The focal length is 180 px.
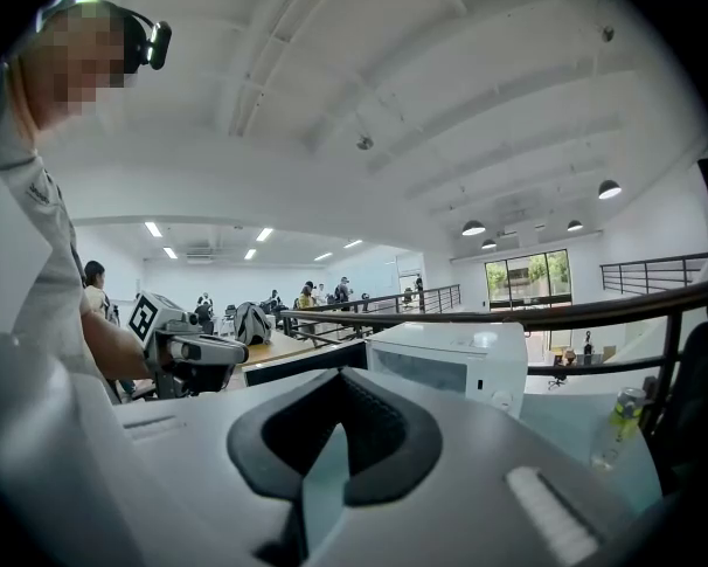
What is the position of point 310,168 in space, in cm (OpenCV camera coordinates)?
(-70.7, -191.6, 259.1)

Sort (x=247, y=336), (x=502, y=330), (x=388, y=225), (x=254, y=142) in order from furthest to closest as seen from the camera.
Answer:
(x=388, y=225) > (x=254, y=142) > (x=247, y=336) > (x=502, y=330)

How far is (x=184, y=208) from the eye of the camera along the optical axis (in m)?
1.421

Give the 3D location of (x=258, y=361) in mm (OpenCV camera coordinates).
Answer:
(-664, 555, 1082)

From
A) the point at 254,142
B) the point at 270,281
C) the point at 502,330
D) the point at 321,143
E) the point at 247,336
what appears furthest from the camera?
the point at 270,281

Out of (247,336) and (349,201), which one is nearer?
(247,336)

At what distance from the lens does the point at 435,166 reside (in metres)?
3.277

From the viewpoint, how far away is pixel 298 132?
7.107ft

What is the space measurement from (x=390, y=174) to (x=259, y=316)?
382.1 cm

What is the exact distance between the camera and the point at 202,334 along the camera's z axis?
22.7 cm

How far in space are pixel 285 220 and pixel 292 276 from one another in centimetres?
275.5

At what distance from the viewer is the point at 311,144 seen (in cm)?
245.8

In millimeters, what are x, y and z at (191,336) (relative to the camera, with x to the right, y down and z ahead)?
(-242, 79, 197)

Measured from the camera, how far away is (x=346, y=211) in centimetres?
307.7

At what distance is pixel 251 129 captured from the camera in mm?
1794

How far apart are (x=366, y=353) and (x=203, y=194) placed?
2.473 metres

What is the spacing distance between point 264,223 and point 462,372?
8.243ft

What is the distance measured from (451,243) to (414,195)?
10.006 feet

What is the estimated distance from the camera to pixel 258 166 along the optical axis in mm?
2035

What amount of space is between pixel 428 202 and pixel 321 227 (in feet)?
11.339

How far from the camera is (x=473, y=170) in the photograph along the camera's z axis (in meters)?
3.063

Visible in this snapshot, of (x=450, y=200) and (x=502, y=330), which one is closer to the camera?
(x=502, y=330)
